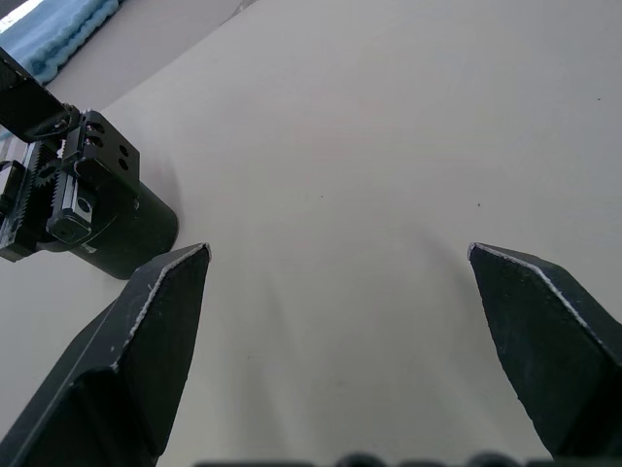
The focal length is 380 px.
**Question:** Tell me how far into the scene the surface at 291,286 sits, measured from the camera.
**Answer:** Approx. 0.158 metres.

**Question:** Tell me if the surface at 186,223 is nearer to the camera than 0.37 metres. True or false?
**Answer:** True.

